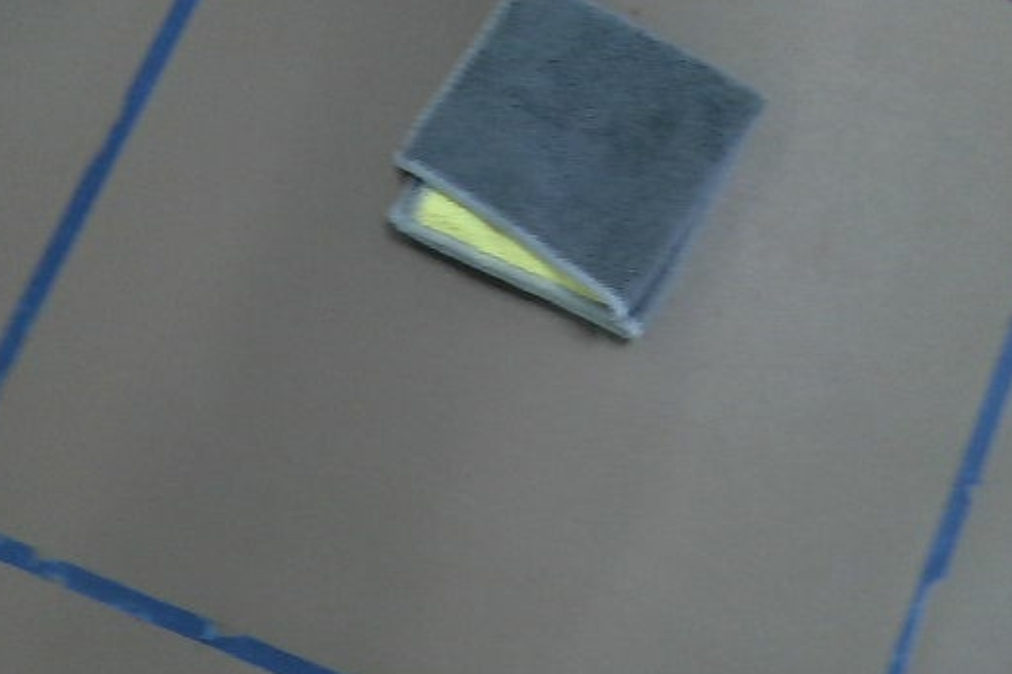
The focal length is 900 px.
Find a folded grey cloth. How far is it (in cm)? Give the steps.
Position in the image: (575, 152)
Edge pixels: (442, 88), (696, 226)
Size in pixels = sqrt((696 - 442)^2 + (226 - 88)^2) = 289 px
True size ≈ 12.4 cm
Depth = focal length * true size / size in pixels = 900 * 12.4 / 289 = 38.6 cm
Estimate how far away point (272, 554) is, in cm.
36.6
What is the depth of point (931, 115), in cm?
40.9
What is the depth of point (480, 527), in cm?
37.2
